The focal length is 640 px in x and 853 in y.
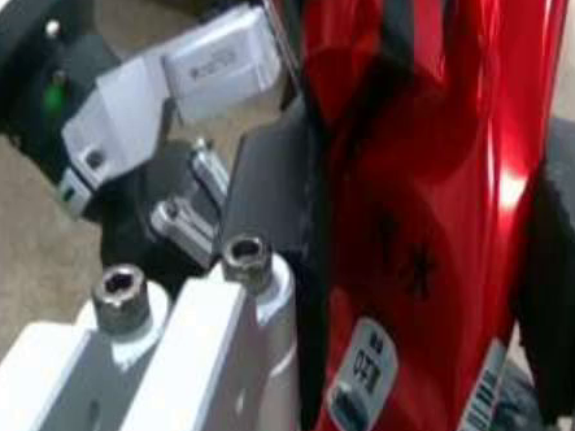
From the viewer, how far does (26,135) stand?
266 mm

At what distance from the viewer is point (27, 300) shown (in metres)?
0.630

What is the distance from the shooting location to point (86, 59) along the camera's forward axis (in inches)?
10.46

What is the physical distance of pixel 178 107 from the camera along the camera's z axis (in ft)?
0.872

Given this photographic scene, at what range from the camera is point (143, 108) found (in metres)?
0.260

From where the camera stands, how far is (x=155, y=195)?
0.862 ft

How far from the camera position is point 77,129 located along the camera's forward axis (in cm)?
25.7

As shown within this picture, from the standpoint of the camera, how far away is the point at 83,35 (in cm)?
27.1

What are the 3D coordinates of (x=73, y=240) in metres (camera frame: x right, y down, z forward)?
(-0.217, 0.018, 0.681)

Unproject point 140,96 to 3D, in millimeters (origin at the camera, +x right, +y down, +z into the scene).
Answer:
(-58, -36, 259)

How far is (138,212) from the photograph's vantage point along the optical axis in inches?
10.12
